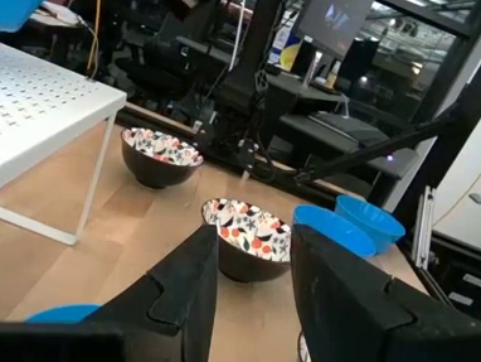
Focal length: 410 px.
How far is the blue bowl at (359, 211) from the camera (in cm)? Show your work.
True size: about 10.9 cm
Opposite edges: (346, 196), (392, 242)
Apparent size = sqrt((392 - 346)^2 + (242 - 196)^2) = 65 px
Distance from the camera = focal length * true size / apparent size = 410 * 10.9 / 65 = 68.8 cm
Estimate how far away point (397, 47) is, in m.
2.805
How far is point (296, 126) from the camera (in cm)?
115.4
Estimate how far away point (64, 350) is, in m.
0.035
